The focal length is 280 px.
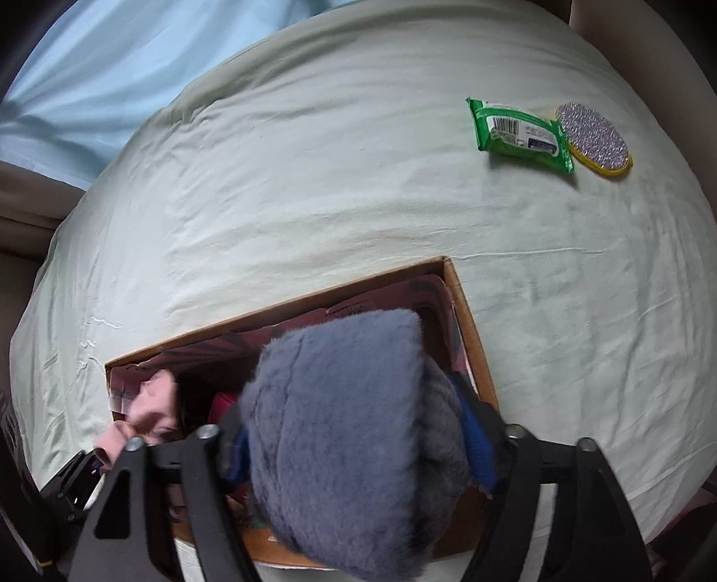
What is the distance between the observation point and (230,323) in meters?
0.150

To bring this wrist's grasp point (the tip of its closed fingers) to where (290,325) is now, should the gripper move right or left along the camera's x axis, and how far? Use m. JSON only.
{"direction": "left", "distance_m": 0.041}

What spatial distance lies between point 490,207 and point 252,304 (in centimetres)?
24.3

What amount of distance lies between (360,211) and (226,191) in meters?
0.178

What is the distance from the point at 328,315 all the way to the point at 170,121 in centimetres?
54.7

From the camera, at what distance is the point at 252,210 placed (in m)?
0.274

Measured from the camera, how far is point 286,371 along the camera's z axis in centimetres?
8.5

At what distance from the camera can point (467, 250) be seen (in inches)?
8.47

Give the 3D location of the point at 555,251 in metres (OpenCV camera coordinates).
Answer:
(0.175, -0.048, 0.195)

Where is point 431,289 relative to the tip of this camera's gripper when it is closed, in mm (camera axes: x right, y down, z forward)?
(41, -46, 26)

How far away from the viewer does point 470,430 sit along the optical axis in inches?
3.19

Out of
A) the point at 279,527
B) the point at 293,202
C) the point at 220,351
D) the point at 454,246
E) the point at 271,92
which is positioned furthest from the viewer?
the point at 271,92

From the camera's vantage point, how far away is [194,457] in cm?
6.3

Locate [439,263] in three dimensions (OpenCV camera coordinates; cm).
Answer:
(4.0, -2.1, 12.9)

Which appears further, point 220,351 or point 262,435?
point 220,351

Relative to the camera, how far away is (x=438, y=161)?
0.233 m

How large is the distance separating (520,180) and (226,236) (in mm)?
316

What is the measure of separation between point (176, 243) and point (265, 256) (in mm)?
157

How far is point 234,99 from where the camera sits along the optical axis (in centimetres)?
31.7

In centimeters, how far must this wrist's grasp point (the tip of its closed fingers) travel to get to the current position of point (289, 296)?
14.4

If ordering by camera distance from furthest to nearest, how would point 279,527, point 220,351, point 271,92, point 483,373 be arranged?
point 271,92
point 220,351
point 483,373
point 279,527

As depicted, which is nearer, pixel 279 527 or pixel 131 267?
pixel 279 527

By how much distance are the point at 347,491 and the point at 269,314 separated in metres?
0.104

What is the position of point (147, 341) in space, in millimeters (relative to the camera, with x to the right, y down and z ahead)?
(-286, 49, 290)

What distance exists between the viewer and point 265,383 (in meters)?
0.085

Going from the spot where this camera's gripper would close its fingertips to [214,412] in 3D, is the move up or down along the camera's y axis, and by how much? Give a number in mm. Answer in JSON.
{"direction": "down", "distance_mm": 60}

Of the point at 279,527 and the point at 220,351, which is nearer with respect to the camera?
the point at 279,527
